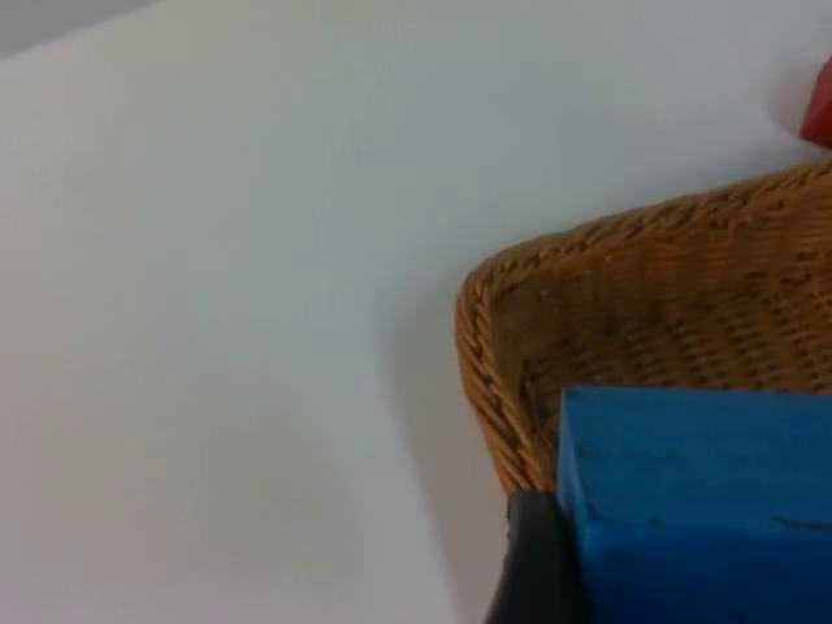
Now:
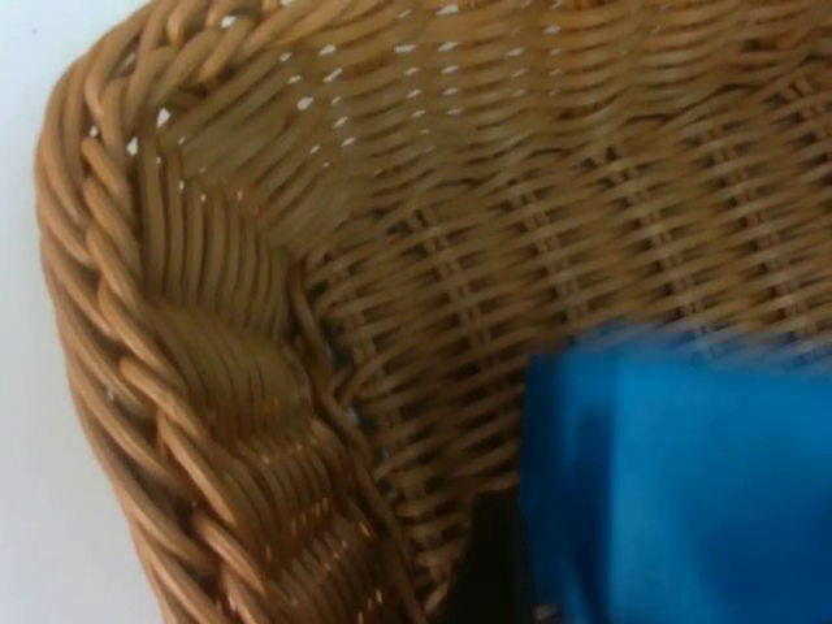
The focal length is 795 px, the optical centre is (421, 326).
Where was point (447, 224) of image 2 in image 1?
[597, 351]
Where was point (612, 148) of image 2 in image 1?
[680, 320]
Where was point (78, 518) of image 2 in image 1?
[415, 478]
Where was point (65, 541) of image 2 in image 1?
[409, 488]
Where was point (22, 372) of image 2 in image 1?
[391, 408]
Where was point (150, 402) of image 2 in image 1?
[499, 400]
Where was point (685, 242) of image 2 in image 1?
[717, 368]
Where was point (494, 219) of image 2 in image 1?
[620, 350]
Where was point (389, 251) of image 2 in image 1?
[568, 362]
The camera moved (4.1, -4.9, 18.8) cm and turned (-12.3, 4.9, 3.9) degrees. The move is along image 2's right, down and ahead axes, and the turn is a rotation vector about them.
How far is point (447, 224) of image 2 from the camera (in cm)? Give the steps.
In image 1: (597, 351)
Lens distortion: small
With the camera's turn undone = (597, 351) rotated by (12.3, -4.9, -3.9) degrees = (525, 170)
Shift in x = 525 − 447 = 78 px
Pixels from centre = 525 − 421 = 104 px
Depth = (focal length × move right − pixels from centre × move ahead) ÷ shift = (795 × 4.1 − 104 × 18.8) ÷ 78 = (3259.5 − 1955.2) ÷ 78 = 1304.3 ÷ 78 = 16.7 cm
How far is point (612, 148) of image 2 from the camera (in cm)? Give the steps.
In image 1: (680, 320)
Lens distortion: small
With the camera's turn undone = (680, 320) rotated by (12.3, -4.9, -3.9) degrees = (606, 133)
Shift in y = 133 − 148 = -15 px
Pixels from centre = 133 − 326 = -193 px
Depth = (focal length × move down − pixels from centre × move ahead) ÷ shift = (795 × (-4.9) − (-193) × 18.8) ÷ (-15) = (-3895.5 − (-3628.4)) ÷ (-15) = -267.1 ÷ (-15) = 17.8 cm
